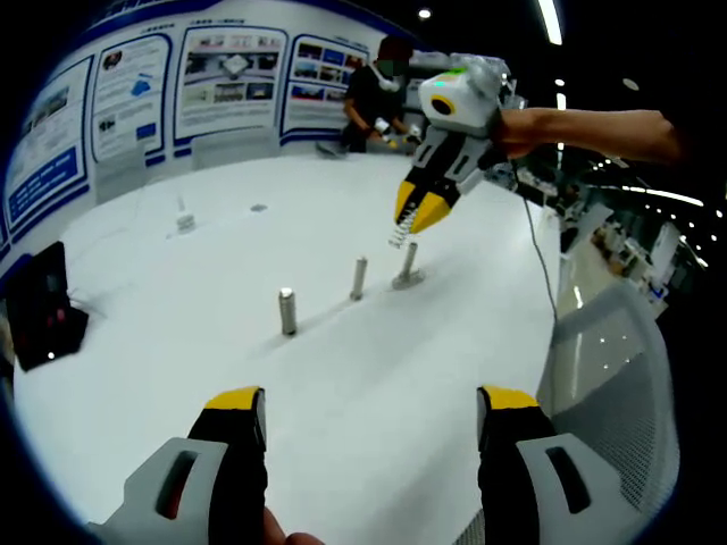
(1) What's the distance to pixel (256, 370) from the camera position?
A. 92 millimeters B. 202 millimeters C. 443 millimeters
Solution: B
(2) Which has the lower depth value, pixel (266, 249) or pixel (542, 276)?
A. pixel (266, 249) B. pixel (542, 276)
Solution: A
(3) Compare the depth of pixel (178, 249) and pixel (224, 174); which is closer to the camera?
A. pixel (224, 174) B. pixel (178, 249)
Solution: B
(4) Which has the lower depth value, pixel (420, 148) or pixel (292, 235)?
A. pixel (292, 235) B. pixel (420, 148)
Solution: B
